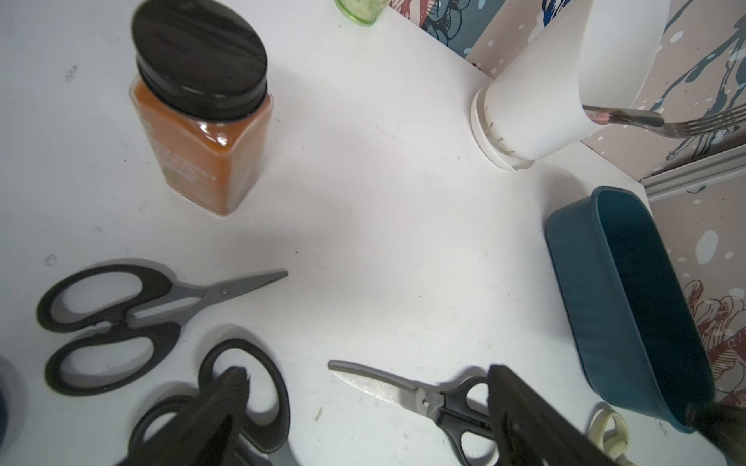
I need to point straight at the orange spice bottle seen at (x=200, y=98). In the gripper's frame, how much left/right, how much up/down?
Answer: Left: 5.9 cm, up: 8.5 cm
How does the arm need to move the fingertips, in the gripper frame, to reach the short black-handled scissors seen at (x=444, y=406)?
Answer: Right: 6.0 cm, down: 12.5 cm, forward: 6.4 cm
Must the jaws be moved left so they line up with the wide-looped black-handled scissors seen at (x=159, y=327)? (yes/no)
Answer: Yes
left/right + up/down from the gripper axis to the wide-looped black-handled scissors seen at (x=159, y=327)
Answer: Left: 11.6 cm, down: 2.4 cm
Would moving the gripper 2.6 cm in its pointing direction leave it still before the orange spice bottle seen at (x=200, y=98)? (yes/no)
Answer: Yes
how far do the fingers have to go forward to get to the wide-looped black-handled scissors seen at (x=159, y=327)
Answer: Approximately 4.4 cm
